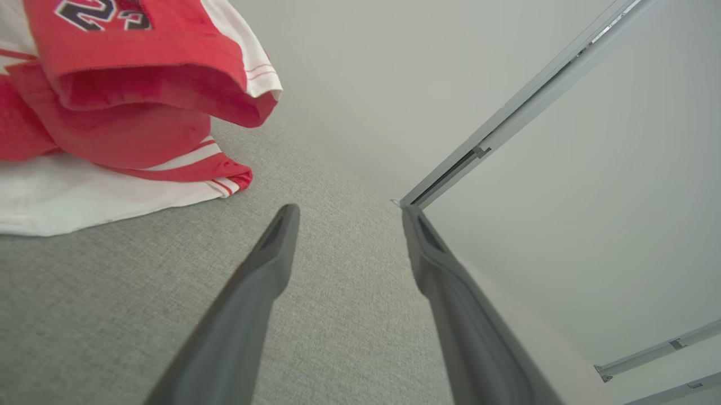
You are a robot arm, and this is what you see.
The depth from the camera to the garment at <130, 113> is 15 centimeters.
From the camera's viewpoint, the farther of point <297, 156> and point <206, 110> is point <297, 156>.
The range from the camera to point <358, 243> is 30 centimeters.
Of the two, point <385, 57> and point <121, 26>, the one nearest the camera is point <121, 26>.
